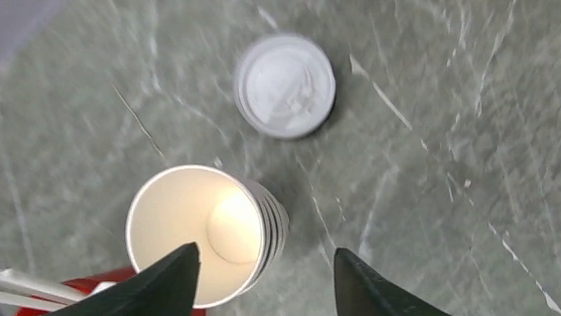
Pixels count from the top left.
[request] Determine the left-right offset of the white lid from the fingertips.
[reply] Right: 7 mm.
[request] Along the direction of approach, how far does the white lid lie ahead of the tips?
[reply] 243 mm.
